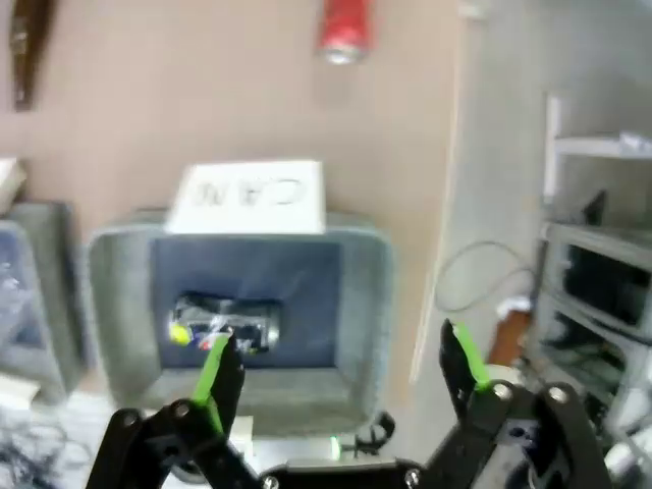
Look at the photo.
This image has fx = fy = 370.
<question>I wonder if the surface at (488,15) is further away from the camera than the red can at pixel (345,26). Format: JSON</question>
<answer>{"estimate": true}</answer>
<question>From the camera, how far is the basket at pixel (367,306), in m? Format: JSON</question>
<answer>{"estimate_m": 0.385}</answer>
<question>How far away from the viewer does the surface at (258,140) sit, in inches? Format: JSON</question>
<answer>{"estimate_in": 14.7}</answer>
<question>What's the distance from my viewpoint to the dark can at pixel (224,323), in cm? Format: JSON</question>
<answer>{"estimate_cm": 37.4}</answer>
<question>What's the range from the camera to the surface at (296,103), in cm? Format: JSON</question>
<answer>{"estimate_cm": 36.9}</answer>
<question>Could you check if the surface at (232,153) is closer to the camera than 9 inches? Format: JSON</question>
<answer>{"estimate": false}</answer>
